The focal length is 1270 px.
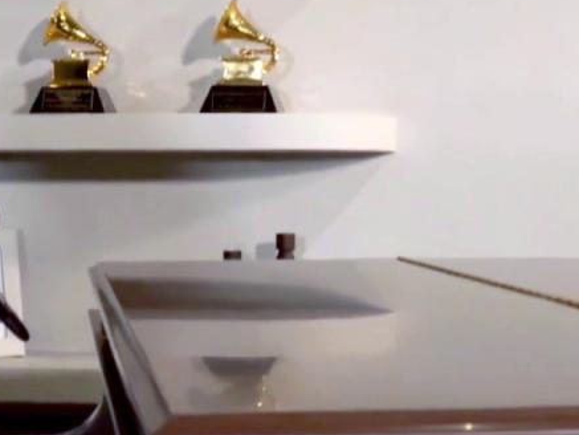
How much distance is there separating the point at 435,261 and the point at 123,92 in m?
0.82

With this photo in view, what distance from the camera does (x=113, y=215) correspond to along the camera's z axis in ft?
8.74

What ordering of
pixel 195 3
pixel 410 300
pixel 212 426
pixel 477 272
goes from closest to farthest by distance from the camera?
pixel 212 426 → pixel 410 300 → pixel 477 272 → pixel 195 3

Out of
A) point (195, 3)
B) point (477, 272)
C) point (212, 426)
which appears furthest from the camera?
point (195, 3)

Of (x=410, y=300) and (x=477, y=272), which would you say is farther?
(x=477, y=272)

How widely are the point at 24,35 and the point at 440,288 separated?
1.34m

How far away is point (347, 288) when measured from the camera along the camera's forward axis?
1.53 metres

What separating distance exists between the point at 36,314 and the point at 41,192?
0.26 metres

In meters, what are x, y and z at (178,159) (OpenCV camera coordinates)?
(-0.23, -0.12, 2.66)

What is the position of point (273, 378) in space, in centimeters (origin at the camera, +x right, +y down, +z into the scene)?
(-1, 11, 87)

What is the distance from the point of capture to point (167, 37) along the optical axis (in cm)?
263

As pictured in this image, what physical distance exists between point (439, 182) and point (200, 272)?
1047 mm

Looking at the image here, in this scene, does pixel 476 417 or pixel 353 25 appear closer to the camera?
pixel 476 417

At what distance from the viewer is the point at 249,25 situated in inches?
100

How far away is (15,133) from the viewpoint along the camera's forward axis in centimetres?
244

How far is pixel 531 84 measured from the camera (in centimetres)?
269

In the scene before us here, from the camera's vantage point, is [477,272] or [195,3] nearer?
[477,272]

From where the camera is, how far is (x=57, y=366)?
7.98 ft

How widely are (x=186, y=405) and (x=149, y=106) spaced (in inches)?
75.4

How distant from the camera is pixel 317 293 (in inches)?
57.2

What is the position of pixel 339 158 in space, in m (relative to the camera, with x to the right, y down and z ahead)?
(0.10, -0.12, 2.67)

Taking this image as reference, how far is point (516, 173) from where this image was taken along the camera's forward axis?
106 inches

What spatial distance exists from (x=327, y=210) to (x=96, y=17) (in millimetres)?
627
